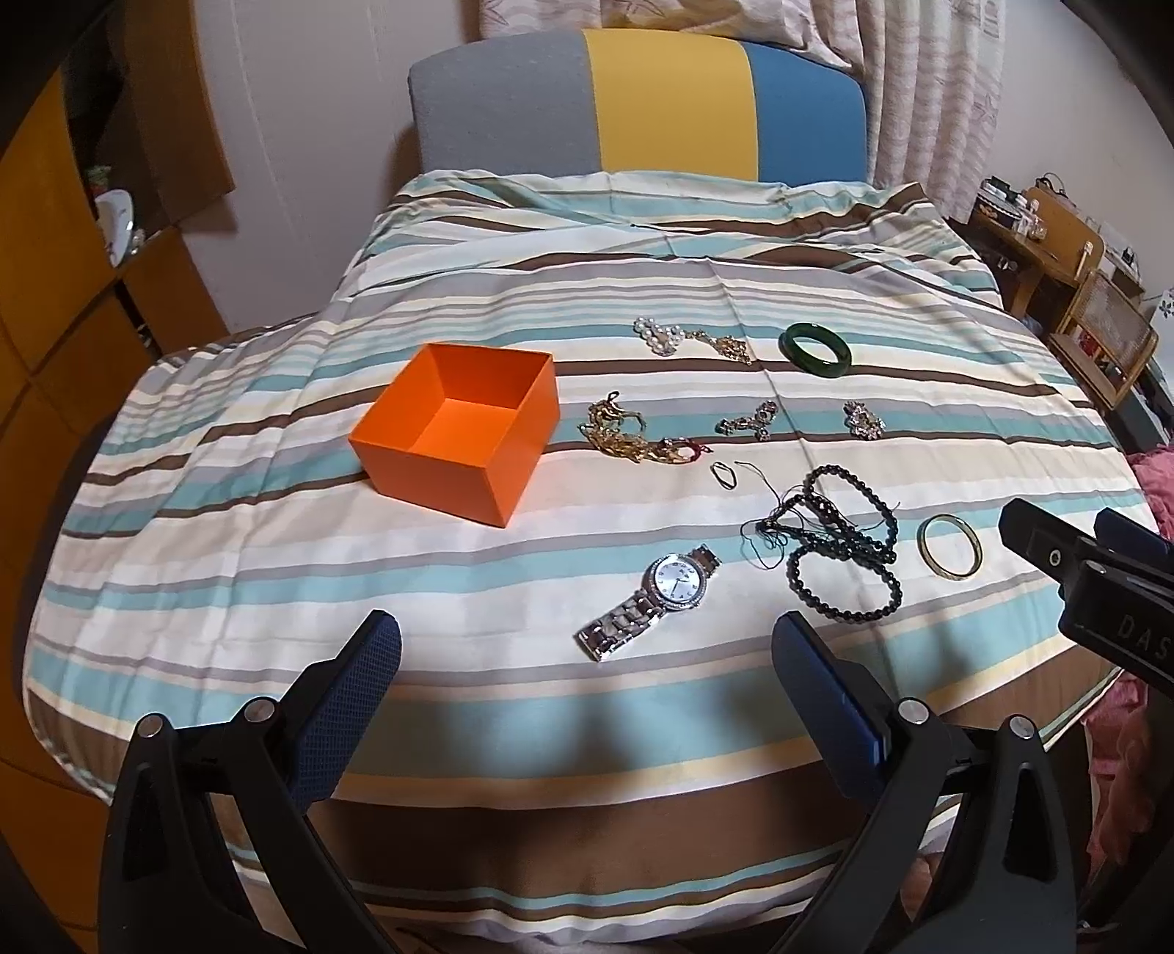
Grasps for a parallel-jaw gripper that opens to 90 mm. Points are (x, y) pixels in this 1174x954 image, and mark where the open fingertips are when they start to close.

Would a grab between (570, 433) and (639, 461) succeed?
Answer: No

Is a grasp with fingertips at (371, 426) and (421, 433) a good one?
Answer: Yes

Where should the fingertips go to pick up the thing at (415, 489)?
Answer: [[490, 442], [553, 470]]

